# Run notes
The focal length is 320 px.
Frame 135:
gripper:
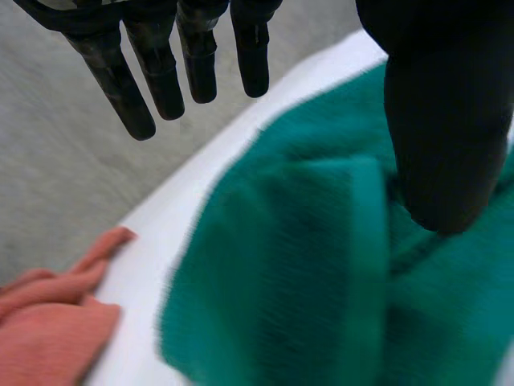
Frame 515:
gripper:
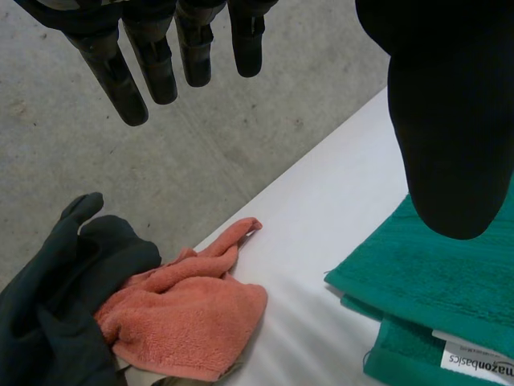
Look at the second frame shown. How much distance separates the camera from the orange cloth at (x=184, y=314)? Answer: 28.3cm
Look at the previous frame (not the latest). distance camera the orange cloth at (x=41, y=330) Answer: 27.8cm
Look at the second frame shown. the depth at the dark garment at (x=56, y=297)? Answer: 29.5cm
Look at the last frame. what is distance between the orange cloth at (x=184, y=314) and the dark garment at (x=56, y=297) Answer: 12.5cm
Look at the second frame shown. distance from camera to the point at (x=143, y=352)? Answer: 25.5cm
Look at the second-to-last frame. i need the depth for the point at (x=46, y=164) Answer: 59.3cm
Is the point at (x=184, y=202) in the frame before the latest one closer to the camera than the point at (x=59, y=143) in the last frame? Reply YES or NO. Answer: YES
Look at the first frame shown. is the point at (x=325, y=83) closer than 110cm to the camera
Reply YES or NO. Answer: YES
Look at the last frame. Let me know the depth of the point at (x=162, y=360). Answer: 24.9cm
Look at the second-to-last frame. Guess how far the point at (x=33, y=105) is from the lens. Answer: 57.8cm
